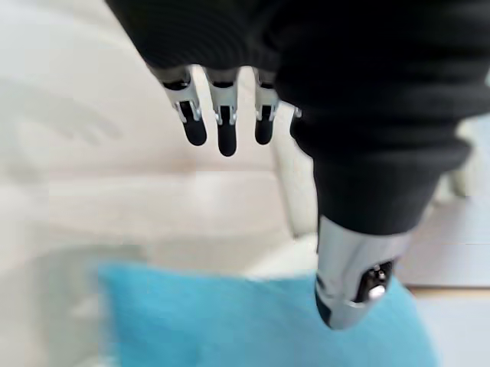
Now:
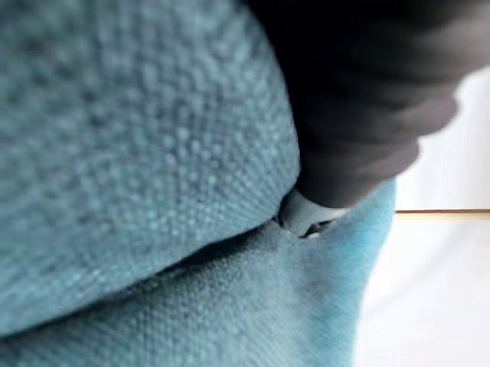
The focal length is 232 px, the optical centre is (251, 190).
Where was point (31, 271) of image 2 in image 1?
out of view
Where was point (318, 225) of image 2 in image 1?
on the gripper
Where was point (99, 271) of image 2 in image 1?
out of view
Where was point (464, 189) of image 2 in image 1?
out of view
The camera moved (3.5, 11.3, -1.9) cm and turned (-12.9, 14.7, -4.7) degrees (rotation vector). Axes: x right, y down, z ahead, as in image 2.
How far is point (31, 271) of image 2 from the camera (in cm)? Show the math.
Same point in image 1: out of view, so can't triangulate
Depth by eye ≈ 4.3 cm
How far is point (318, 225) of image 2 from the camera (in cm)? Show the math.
Same point in image 1: it moves with the camera, so can't triangulate
Depth by eye ≈ 8.7 cm
